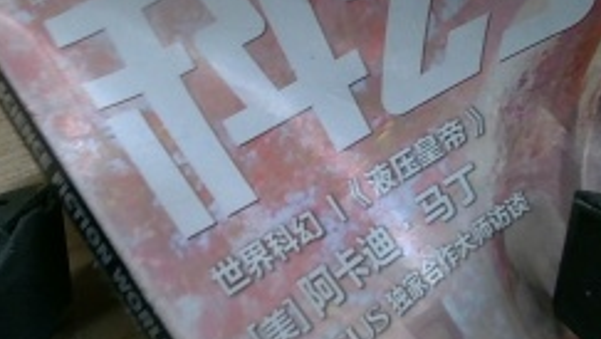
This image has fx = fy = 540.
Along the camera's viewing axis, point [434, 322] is 0.079 m out.
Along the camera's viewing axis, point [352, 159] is 0.083 m out.
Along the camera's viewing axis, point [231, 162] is 0.075 m out.
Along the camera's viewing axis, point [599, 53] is 0.096 m out.
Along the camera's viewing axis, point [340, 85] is 0.086 m out.
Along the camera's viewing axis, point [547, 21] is 0.093 m out.
